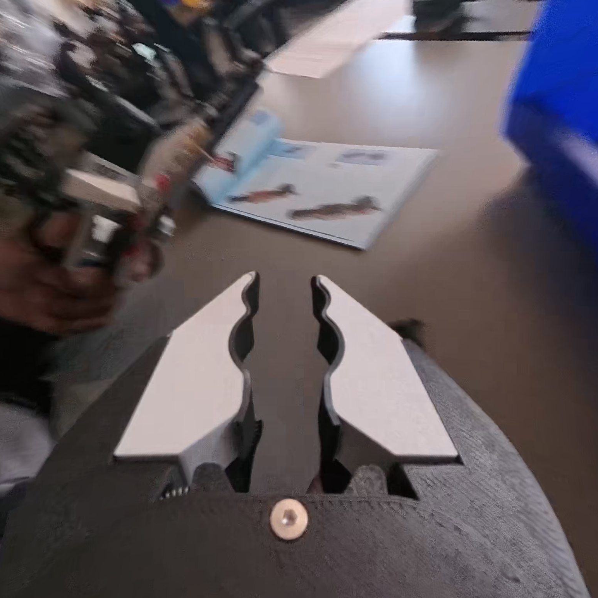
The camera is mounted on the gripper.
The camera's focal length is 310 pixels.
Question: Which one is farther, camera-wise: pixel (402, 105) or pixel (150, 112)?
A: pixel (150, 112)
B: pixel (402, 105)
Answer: A

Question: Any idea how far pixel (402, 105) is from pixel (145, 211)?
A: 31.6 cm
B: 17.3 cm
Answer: A

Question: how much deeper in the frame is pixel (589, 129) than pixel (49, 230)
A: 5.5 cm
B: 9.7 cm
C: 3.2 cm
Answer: C

